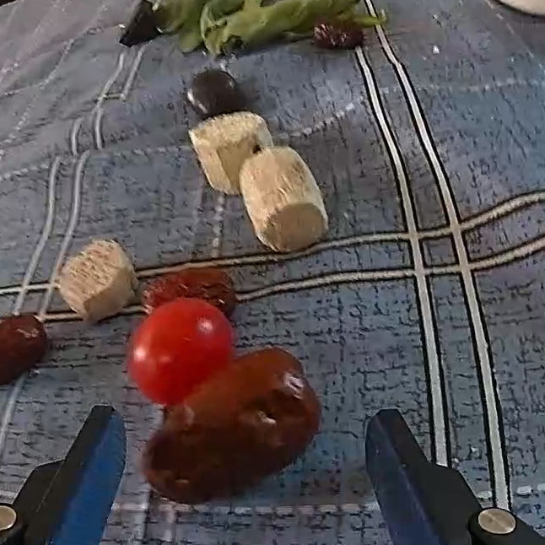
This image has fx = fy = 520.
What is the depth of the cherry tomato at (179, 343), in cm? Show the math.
Physical size ≈ 3.1 cm
Opposite edges: (132, 381), (222, 310)
Apparent size = √((222 − 132)² + (381 − 310)²) = 115 px
Distance = focal length × physical size / apparent size = 520 × 3.1 / 115 = 14.0 cm
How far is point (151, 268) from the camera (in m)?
0.190
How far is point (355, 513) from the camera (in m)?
0.116
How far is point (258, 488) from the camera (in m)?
0.127
